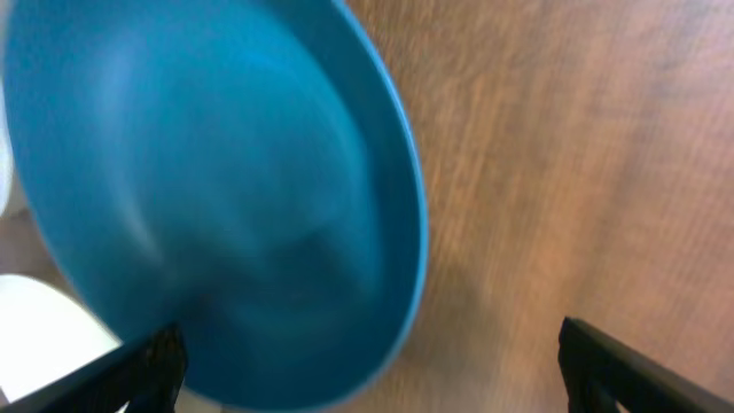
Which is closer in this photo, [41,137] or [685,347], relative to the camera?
[685,347]

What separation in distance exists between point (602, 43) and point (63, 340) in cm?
40.8

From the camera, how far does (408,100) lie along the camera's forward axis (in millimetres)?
151

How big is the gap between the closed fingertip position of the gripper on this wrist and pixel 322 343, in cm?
9.7

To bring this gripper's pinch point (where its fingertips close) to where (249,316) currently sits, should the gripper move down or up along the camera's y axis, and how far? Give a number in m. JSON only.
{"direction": "down", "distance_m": 0.025}

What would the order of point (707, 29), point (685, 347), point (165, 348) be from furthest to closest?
point (685, 347), point (707, 29), point (165, 348)

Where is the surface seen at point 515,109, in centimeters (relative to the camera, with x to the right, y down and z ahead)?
(5.6, -3.5, 13.7)

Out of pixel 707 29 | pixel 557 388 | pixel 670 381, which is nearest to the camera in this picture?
pixel 670 381

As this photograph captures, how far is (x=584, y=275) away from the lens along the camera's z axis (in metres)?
0.147

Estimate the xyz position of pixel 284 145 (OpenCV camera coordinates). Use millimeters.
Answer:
(-36, -28, 172)

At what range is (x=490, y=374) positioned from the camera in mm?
177

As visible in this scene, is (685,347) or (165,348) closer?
(165,348)

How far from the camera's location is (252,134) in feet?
0.578

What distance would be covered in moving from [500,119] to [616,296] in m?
0.083

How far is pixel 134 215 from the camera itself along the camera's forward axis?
204mm

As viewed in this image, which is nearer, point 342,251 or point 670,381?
point 670,381

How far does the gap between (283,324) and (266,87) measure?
4.68 inches

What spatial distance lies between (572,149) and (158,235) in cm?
20.8

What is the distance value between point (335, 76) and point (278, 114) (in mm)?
33

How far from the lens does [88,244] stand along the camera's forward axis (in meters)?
0.194

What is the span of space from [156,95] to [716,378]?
0.270 m

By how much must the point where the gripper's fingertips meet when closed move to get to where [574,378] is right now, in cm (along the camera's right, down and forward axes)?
(4.8, 0.5, -1.1)

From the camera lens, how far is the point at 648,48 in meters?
0.117

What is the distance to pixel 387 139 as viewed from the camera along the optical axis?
15.2 centimetres

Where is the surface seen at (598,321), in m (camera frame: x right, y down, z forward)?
(0.096, 0.047, 0.150)

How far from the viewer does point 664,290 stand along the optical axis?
0.451ft

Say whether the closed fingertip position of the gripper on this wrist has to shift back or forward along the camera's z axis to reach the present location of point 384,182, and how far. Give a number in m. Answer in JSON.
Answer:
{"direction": "forward", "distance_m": 0.064}
